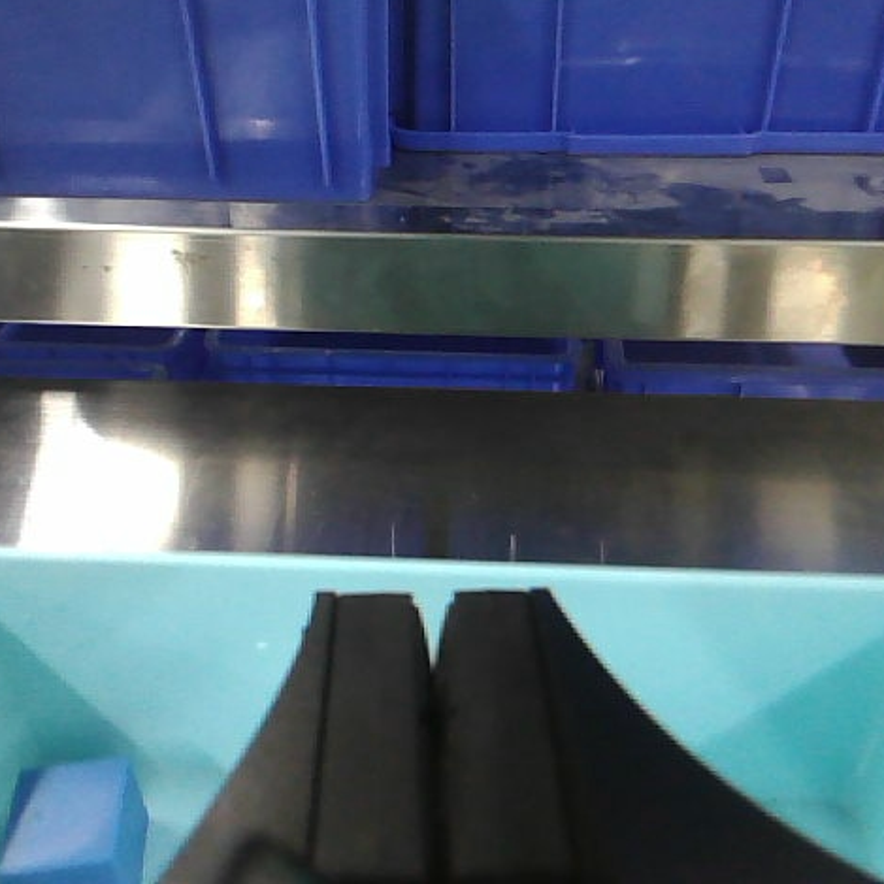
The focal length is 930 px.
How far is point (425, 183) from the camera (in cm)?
55.2
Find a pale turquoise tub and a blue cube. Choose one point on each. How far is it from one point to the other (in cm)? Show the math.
Pale turquoise tub: pixel (74, 592), depth ≈ 29.8 cm
Blue cube: pixel (74, 824), depth ≈ 28.8 cm
Difference across the image ≈ 6.9 cm
Depth difference = 29.8 - 28.8 = 1.0 cm
Straight-line distance = √(difference across the image² + depth difference²) = √(6.9² + 1.0²) = 7.0 cm
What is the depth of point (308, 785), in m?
0.077
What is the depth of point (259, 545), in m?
0.434
